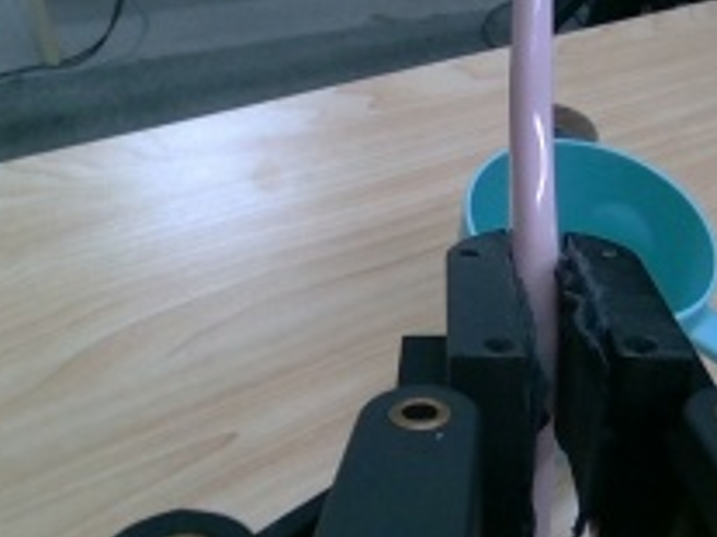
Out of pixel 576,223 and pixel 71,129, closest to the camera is pixel 576,223.
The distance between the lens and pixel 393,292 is fourteen inches.
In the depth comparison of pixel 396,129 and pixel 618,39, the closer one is pixel 396,129.
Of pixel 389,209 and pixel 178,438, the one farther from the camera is pixel 389,209.
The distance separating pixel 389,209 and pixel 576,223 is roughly five inches.
